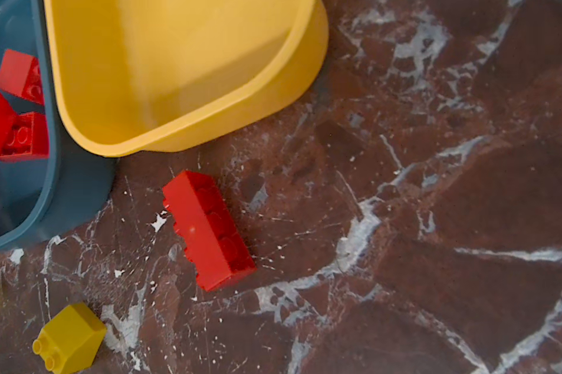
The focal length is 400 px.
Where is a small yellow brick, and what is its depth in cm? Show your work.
Pixel: (68, 343)
Edge pixels: (51, 319), (90, 364)
Span in pixels = sqrt((90 - 51)^2 + (364 - 319)^2) = 60 px
True span: about 4.1 cm
Distance = focal length * true span / span in pixels = 400 * 4.1 / 60 = 27.3 cm
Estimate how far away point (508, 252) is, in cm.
18.1
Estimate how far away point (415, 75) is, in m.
0.206
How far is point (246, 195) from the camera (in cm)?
24.7
